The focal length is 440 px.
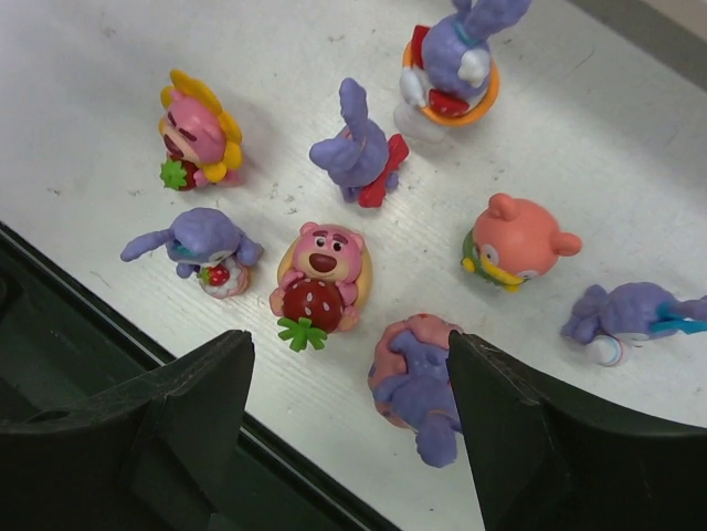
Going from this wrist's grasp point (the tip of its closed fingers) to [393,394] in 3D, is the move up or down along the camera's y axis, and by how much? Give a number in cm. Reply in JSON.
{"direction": "down", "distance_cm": 4.6}

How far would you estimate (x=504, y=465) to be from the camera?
0.310ft

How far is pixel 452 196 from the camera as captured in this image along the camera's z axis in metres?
0.256

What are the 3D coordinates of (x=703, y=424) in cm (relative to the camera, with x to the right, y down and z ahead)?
(20.0, 9.1, 24.5)

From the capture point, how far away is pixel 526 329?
252mm

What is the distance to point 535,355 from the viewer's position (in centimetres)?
25.2

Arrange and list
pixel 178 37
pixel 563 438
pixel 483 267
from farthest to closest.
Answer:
pixel 178 37
pixel 483 267
pixel 563 438

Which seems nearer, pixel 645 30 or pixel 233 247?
pixel 233 247

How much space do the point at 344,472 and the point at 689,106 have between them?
0.964 ft

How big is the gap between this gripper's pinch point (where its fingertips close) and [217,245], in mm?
94

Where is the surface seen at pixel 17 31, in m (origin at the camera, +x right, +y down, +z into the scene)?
(-0.214, -0.149, 0.277)

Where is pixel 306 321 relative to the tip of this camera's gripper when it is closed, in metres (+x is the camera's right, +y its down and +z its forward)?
(-0.018, 0.008, 0.054)

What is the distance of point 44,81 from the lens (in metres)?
0.275

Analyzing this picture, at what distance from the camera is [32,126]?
0.901ft

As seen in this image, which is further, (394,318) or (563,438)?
(394,318)

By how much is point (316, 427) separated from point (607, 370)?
0.567 feet

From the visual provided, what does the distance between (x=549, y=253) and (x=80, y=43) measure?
305mm

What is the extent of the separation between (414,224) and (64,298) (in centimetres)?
22.4

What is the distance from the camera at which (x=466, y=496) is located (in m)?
0.253

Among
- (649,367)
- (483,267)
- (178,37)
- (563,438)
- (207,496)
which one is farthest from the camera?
(178,37)

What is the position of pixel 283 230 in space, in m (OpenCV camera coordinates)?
(-0.041, -0.020, 0.262)

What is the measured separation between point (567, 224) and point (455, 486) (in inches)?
6.55

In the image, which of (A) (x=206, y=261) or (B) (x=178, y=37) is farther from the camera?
(B) (x=178, y=37)

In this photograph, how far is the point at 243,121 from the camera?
0.871 feet

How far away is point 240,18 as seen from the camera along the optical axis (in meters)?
0.267

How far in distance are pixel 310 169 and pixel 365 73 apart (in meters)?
0.067

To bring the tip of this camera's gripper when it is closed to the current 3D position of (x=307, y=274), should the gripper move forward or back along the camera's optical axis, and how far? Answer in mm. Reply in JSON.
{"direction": "forward", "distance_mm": 77}
